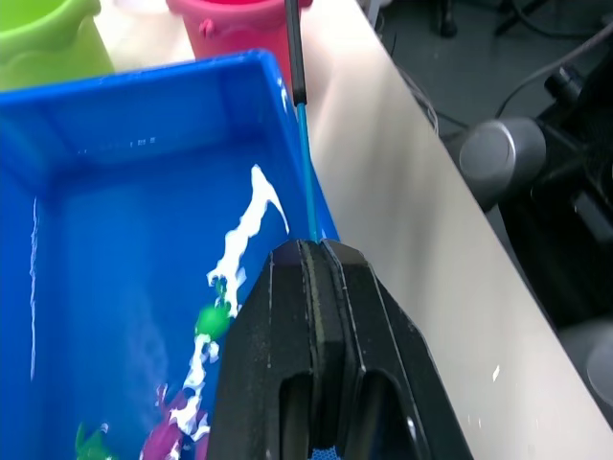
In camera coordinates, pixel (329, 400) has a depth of 6 cm.
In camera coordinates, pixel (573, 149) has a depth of 40 cm.
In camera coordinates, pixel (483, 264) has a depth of 27 cm.
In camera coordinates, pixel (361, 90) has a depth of 37 cm.
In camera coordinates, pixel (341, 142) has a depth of 34 cm.
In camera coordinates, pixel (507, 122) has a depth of 43 cm.
